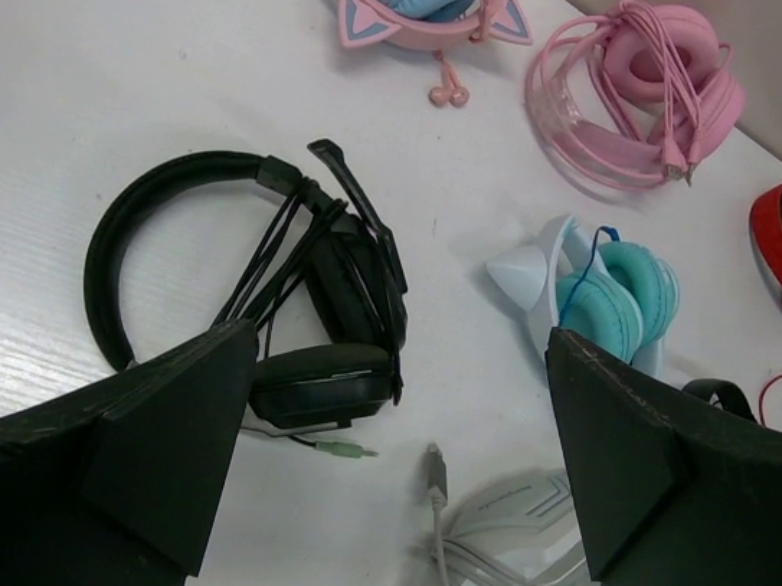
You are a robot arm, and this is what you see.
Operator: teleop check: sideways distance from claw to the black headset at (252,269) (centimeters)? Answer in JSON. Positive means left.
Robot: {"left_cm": 9.8}
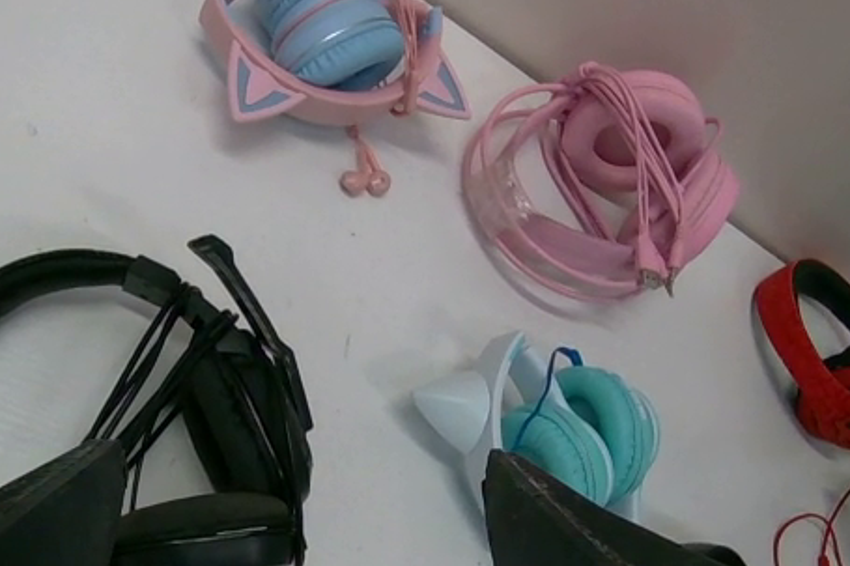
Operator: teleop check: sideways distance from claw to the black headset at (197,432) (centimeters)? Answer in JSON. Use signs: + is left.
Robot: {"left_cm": 6.0}
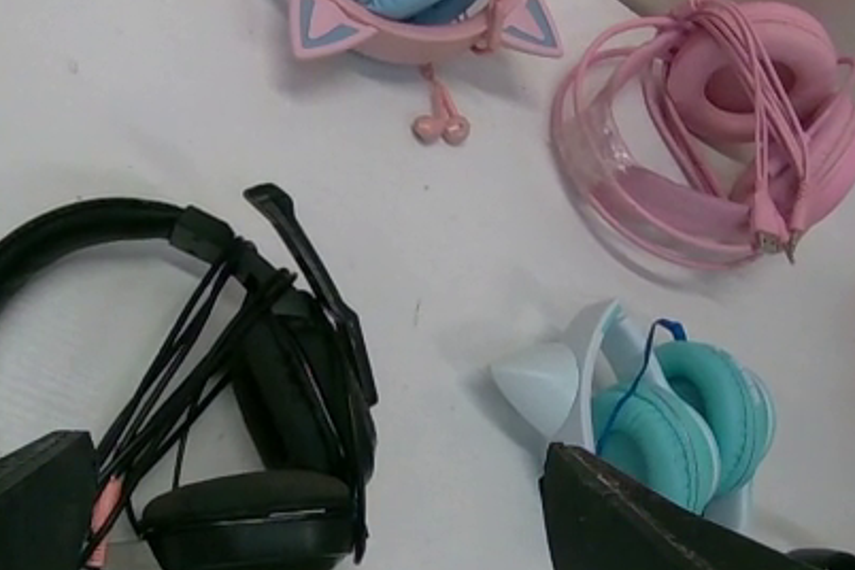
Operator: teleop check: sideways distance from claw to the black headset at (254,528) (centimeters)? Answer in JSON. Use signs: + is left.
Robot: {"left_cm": 3.0}
